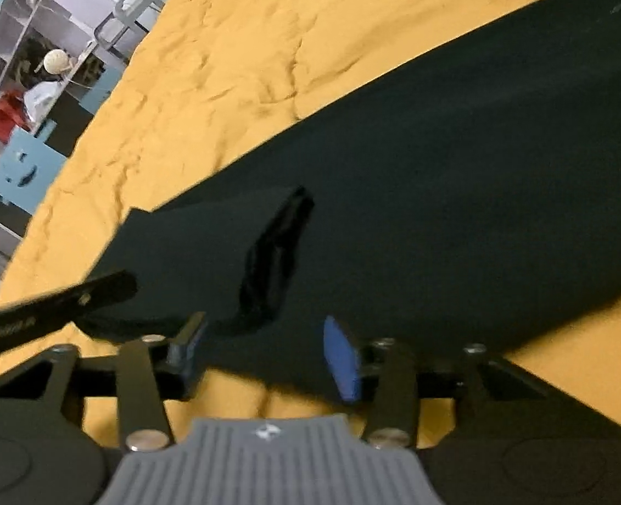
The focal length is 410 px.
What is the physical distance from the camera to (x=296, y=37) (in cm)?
48.4

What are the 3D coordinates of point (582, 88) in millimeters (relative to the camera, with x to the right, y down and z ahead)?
(143, -80, 166)

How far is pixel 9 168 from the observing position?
1636 mm

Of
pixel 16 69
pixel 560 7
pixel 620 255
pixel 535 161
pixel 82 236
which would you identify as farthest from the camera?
pixel 16 69

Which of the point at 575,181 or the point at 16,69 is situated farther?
the point at 16,69

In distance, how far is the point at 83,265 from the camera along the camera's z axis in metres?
0.564

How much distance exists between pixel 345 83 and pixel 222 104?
0.747 ft

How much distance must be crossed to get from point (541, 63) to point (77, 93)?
2388 millimetres

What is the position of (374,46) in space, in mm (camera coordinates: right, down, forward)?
(63, -188, 344)

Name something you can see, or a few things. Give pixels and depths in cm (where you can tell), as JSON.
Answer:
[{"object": "raised cuff", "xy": [275, 250]}, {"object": "blue box", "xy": [22, 168], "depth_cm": 168.2}, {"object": "pants", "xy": [494, 140], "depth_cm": 19.2}]

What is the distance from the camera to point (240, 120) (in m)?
0.450

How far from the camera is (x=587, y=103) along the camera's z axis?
162 mm

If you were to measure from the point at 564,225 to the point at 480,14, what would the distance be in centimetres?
21.2

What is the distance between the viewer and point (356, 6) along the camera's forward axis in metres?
0.411

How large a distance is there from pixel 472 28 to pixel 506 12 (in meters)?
0.031

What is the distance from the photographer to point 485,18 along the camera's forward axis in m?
0.259

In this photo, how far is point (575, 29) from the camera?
18.5 centimetres

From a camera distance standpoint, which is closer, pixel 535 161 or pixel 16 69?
pixel 535 161
